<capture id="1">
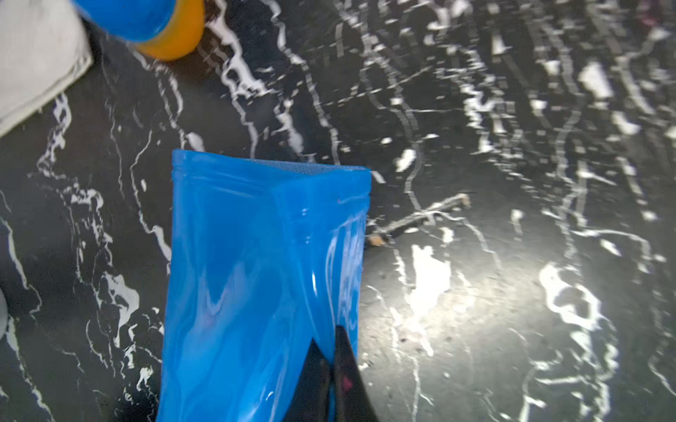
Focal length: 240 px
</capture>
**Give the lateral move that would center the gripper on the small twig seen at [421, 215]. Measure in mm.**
right 59

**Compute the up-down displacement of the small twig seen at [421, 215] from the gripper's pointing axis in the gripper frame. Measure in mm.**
up 14

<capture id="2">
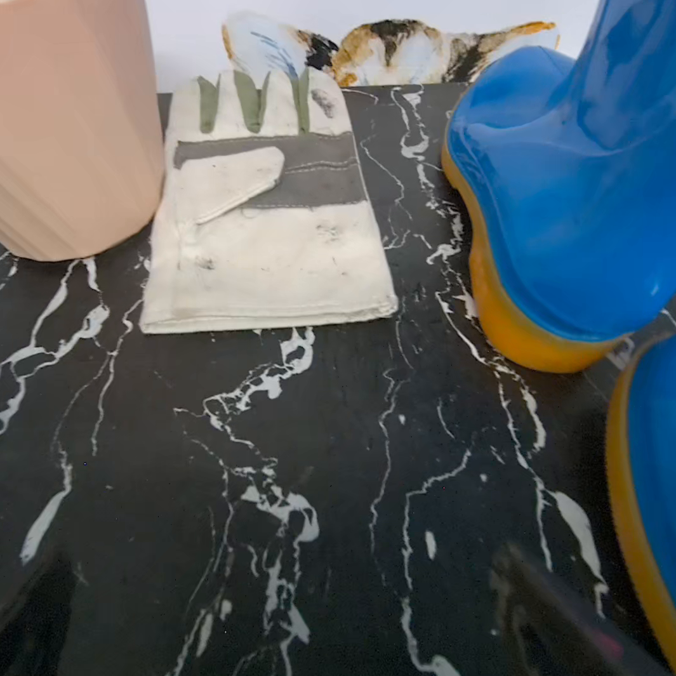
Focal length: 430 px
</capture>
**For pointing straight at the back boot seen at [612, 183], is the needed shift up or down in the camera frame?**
up

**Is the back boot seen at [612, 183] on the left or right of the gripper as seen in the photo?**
right

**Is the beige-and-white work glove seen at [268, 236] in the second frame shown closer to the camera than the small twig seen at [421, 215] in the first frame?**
no

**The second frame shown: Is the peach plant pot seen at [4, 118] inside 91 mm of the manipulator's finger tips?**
no

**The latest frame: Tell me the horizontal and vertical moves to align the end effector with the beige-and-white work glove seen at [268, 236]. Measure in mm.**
left 9, up 19

